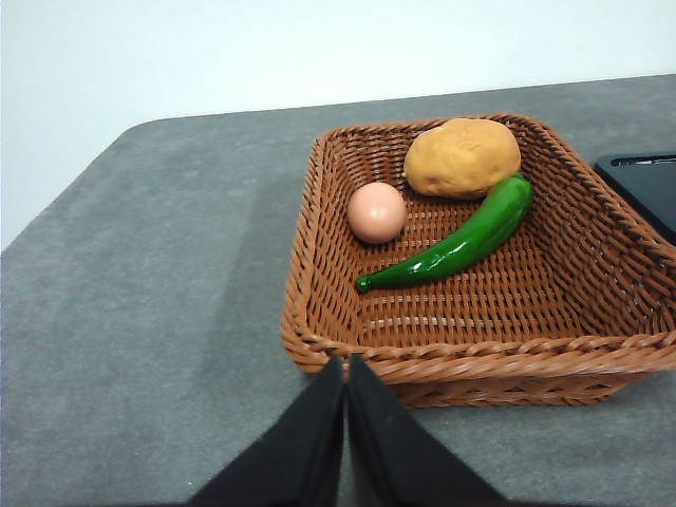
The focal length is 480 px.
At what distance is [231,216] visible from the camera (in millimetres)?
434

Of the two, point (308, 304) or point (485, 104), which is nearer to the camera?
point (308, 304)

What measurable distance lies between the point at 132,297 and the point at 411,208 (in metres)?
0.22

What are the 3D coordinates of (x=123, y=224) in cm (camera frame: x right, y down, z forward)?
(-20.2, -2.7, 43.6)

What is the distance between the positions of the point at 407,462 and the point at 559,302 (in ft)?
0.81

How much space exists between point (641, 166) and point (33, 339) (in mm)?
516

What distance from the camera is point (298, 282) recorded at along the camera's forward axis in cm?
24.0

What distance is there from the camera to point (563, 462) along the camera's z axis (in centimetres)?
21.7

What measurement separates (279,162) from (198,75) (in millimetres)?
234

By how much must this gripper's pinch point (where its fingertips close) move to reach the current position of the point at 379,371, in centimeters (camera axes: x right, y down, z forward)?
(1.3, 1.7, 6.9)

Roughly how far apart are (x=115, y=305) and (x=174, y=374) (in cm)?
9.2

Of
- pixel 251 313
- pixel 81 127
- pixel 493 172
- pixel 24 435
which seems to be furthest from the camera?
pixel 81 127

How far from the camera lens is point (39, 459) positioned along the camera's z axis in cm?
23.9

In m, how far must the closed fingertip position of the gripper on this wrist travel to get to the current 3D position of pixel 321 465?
0.04

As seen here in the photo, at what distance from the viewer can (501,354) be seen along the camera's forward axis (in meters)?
0.19

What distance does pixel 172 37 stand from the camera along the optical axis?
63.7 cm

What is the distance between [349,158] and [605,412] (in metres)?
0.28

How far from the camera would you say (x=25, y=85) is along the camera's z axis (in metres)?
0.66

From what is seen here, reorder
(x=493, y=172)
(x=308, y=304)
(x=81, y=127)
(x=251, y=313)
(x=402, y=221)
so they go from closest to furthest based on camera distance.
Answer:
1. (x=308, y=304)
2. (x=251, y=313)
3. (x=402, y=221)
4. (x=493, y=172)
5. (x=81, y=127)

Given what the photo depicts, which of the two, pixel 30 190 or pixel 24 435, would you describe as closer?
pixel 24 435

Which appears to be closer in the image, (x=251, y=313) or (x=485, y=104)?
(x=251, y=313)

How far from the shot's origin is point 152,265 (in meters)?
0.38

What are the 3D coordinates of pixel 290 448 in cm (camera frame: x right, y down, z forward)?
(-0.9, 3.2, 8.0)

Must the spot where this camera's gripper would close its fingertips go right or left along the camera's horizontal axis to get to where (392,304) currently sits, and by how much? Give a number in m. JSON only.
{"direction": "right", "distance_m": 0.028}

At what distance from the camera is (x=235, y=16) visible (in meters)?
0.63

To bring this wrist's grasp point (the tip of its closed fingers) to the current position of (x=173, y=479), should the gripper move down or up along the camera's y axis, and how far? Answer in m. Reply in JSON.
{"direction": "down", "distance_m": 0.075}

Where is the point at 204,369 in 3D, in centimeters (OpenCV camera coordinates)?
(-8.3, 6.7, 28.1)
